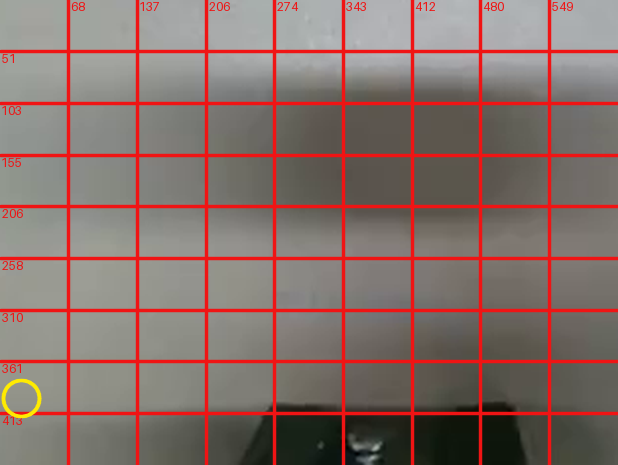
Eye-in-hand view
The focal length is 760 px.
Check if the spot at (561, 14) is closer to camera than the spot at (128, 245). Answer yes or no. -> Yes
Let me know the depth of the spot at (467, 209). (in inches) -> Roughly 5.8 in
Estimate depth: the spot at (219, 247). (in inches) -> Roughly 6.2 in
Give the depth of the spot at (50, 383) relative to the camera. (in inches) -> Roughly 6.8 in
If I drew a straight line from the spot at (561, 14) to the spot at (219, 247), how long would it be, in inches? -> Roughly 3.2 in
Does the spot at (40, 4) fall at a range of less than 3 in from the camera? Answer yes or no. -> No
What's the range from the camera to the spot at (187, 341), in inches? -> Roughly 6.4 in
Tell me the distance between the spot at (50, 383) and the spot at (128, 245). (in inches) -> Roughly 1.4 in
